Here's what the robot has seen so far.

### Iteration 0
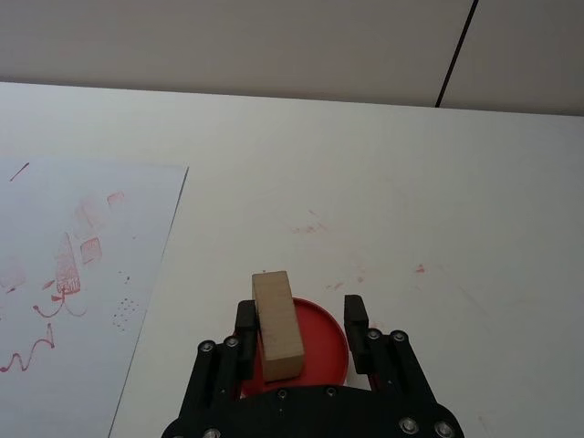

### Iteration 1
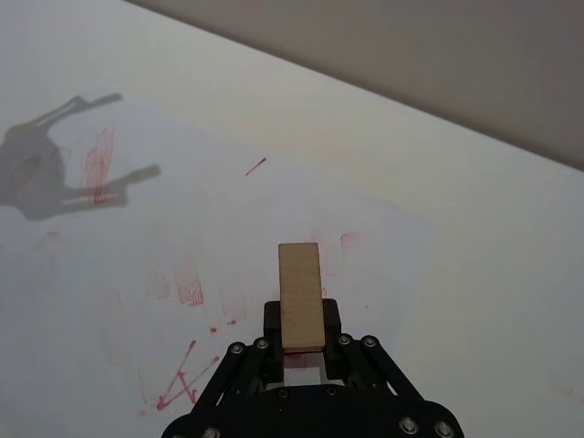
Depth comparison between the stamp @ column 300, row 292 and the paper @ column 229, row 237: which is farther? The paper.
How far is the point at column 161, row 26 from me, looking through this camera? 0.344m.
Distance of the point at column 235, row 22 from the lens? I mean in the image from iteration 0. 0.327m.
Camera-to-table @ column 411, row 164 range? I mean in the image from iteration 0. 0.311m.
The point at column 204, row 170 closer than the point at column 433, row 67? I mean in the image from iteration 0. Yes.
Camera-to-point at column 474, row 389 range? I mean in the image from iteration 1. 0.183m.
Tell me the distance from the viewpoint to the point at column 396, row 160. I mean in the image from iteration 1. 0.260m.
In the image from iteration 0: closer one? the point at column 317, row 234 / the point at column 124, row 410 The point at column 124, row 410.
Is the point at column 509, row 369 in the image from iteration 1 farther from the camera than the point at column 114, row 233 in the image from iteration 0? No.
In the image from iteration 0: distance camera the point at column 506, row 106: 0.374m.
